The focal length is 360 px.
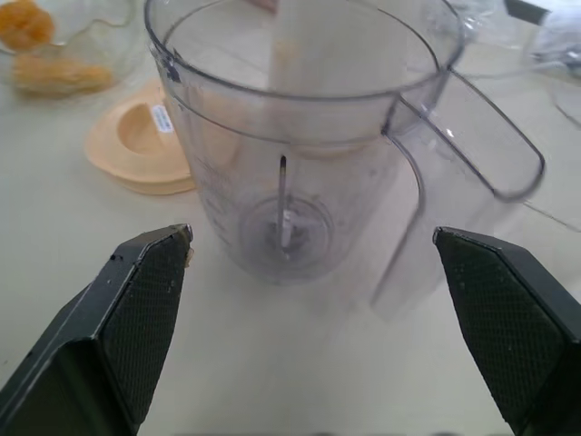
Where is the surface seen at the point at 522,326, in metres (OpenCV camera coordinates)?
(0.043, 0.020, 0.064)

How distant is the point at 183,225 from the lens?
0.316 ft

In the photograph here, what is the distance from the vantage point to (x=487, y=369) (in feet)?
0.247

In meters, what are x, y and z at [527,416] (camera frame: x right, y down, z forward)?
(0.043, 0.036, 0.064)

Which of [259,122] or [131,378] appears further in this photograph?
[259,122]

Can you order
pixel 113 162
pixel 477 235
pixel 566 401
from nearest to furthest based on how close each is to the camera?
pixel 566 401 < pixel 477 235 < pixel 113 162

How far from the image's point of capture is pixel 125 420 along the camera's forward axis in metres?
0.062

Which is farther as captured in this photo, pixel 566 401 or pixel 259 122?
pixel 259 122

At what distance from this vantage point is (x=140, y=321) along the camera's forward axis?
6.7 centimetres

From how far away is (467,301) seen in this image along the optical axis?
0.275 ft

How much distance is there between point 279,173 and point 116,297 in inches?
3.51

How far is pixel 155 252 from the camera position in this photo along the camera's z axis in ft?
0.239

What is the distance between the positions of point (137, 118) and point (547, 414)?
1.108ft

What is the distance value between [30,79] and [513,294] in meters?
0.430

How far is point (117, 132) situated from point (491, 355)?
1.018ft

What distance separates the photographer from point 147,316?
7.0 cm

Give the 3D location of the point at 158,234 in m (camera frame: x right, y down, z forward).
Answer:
(-0.031, 0.004, 0.085)

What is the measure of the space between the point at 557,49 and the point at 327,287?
0.469 metres

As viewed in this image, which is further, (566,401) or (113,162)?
(113,162)

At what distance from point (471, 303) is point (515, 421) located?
2.4 centimetres

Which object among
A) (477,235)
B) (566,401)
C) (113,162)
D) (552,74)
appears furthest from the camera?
(552,74)

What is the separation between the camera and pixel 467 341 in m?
0.083

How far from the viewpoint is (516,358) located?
0.066 meters
